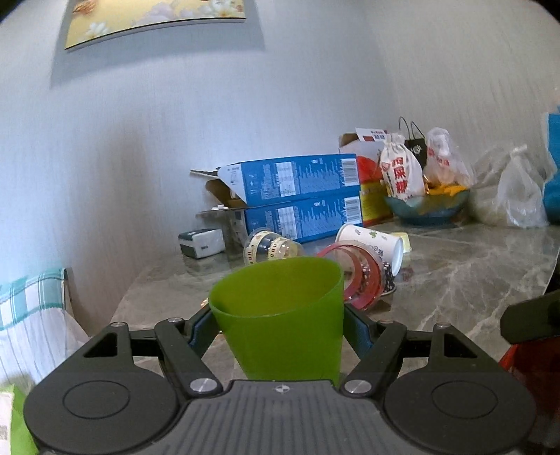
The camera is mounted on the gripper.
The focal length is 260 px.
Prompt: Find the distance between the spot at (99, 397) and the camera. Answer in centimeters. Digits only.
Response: 4.5

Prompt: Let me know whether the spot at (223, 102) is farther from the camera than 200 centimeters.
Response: No.

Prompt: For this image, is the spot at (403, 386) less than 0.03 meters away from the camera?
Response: No.

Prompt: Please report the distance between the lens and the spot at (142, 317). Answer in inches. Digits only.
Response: 12.8

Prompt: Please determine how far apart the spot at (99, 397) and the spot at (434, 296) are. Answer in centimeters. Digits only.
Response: 29.3

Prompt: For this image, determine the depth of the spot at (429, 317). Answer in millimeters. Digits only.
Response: 211

